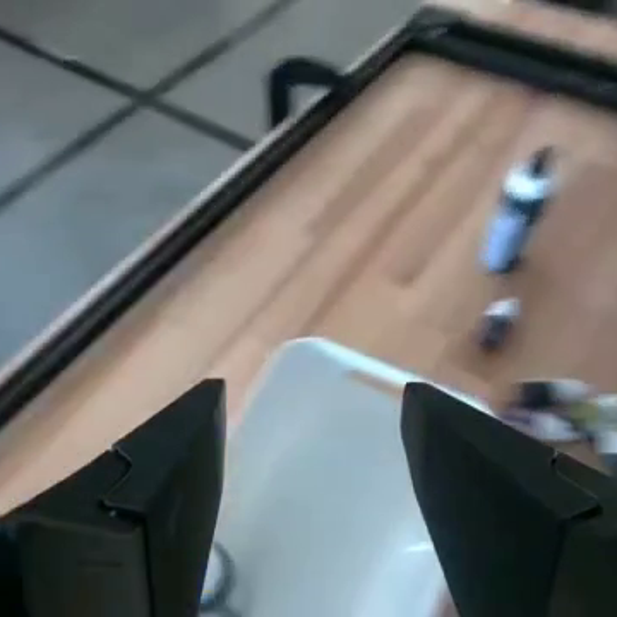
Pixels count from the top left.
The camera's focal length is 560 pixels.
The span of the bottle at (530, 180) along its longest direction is 4 inches.
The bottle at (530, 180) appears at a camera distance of 16 inches.
